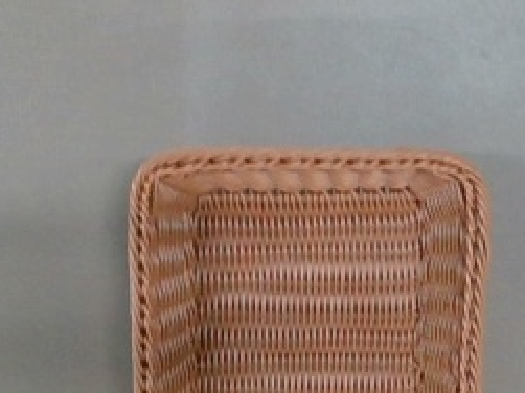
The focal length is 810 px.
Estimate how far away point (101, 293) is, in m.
0.607
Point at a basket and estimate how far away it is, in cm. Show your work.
Pixel: (310, 281)
Endpoints: (137, 381), (477, 381)
Apparent size = 477 − 137 = 340 px
True size ≈ 23.8 cm
Depth = focal length × true size ÷ apparent size = 810 × 23.8 ÷ 340 = 56.7 cm
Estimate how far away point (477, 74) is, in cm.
59.5
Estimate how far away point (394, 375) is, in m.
0.624
